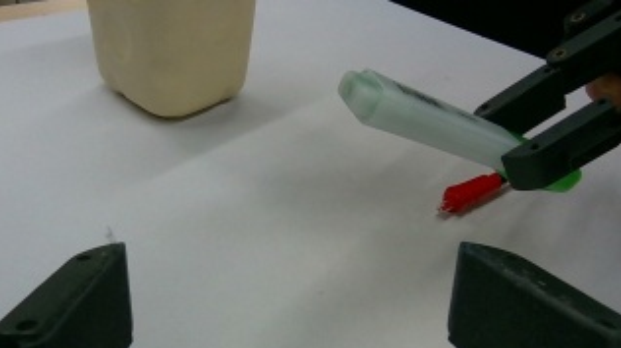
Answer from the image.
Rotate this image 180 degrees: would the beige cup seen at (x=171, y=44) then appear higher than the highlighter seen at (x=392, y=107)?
no
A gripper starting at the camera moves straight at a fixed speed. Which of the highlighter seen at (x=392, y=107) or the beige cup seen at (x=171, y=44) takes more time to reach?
the beige cup
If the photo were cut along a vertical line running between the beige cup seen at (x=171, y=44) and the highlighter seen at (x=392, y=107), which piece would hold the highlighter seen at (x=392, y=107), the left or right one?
right
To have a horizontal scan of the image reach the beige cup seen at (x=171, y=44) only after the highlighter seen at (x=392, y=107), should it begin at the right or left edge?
right
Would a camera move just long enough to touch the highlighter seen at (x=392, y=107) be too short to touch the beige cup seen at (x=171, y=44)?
yes
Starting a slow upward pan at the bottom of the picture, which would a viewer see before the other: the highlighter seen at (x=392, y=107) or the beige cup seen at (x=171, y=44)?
the highlighter
